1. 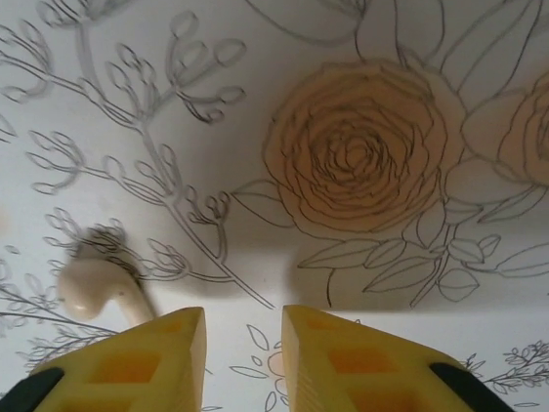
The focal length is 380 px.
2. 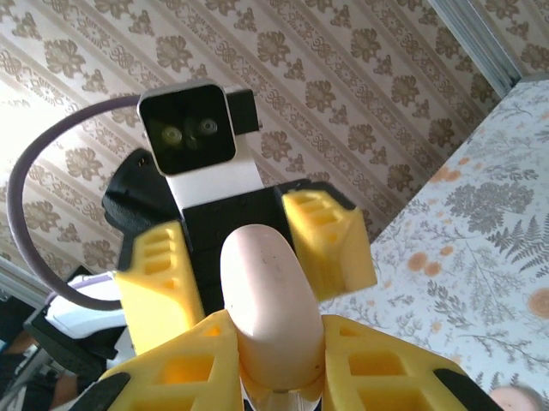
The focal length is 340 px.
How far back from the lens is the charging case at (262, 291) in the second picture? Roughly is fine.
0.08 m

